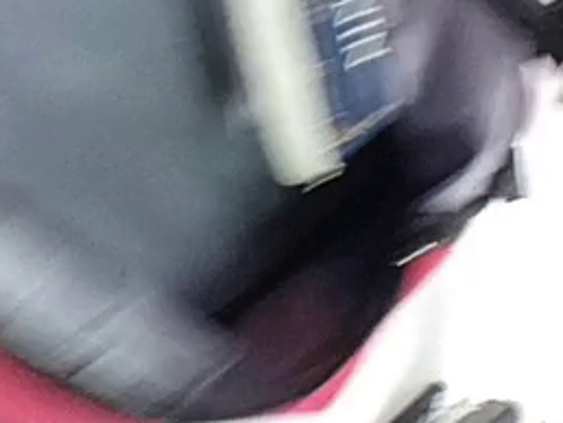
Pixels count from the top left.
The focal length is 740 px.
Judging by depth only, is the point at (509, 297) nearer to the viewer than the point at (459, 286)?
No
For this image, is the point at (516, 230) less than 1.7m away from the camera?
Yes
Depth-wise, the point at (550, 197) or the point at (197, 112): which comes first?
The point at (197, 112)
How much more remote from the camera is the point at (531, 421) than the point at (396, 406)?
~0.221m
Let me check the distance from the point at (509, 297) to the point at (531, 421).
~0.142m
